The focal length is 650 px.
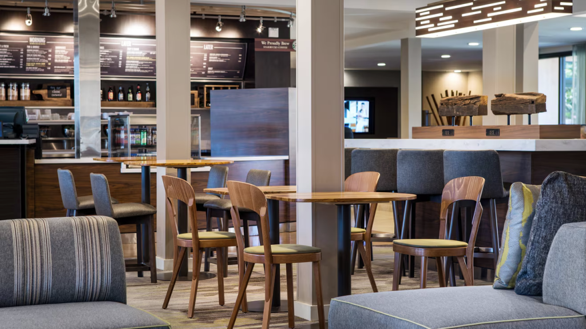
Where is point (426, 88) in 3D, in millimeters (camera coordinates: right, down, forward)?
(3648, -2062, 17641)

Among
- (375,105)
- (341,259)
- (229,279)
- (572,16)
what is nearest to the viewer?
(341,259)

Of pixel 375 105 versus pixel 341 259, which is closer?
pixel 341 259

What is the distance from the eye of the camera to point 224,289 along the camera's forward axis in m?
4.70

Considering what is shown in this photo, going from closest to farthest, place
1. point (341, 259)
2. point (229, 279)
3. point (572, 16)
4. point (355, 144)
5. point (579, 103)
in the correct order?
point (341, 259), point (229, 279), point (355, 144), point (572, 16), point (579, 103)

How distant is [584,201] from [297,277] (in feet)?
6.46

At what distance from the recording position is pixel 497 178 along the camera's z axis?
4.72 m

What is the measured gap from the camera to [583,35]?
474 inches

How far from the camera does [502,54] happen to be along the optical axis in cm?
900

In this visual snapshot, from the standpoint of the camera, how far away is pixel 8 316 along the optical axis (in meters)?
2.05

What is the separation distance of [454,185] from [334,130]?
2.67ft

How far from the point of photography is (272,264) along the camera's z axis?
10.9 ft

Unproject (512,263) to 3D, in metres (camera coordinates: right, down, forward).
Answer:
(0.85, 0.38, 2.51)

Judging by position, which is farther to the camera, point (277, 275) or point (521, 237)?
point (277, 275)

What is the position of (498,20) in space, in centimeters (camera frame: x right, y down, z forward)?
(213, -149, 670)

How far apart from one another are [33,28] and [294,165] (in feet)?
14.5

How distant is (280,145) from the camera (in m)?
7.78

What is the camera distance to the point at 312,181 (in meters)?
3.84

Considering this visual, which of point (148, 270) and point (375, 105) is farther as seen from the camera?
point (375, 105)

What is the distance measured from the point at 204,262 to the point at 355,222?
1.36 m

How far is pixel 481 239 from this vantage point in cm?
534

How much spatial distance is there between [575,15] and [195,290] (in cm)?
835

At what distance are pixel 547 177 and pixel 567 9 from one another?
461 centimetres
